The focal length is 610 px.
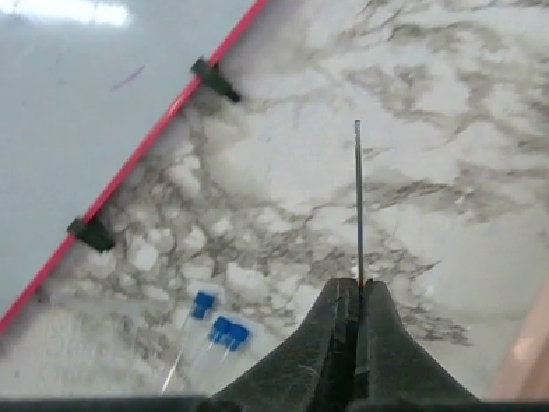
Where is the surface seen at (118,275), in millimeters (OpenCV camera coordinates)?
(-118, 54, 498)

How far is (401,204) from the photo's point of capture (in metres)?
0.415

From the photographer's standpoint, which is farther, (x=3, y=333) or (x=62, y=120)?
(x=3, y=333)

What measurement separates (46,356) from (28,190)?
0.432ft

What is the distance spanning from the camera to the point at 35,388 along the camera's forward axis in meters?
0.503

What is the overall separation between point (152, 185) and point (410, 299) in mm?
229

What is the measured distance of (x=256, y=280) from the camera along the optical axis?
1.467 ft

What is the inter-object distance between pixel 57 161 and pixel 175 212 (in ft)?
0.296

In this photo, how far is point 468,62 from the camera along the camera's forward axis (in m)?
0.420

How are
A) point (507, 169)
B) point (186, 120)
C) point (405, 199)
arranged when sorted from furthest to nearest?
1. point (186, 120)
2. point (405, 199)
3. point (507, 169)

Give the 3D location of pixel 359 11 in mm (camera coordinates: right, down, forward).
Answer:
(67, -150, 467)

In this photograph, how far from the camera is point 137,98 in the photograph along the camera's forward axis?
1.554ft

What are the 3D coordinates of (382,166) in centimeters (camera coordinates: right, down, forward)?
(7.7, -2.8, 42.8)

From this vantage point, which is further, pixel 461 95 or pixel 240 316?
pixel 240 316

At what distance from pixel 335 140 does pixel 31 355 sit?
0.964 ft

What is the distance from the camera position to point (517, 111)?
0.395 metres

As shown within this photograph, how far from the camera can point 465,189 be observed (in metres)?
0.398

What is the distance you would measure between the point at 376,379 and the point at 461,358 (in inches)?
12.44

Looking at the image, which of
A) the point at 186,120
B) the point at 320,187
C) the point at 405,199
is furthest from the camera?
the point at 186,120

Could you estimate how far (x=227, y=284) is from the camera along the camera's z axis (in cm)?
45.6

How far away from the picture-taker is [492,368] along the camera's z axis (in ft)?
1.189

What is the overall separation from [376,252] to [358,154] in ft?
0.239

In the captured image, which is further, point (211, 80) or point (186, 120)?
point (186, 120)
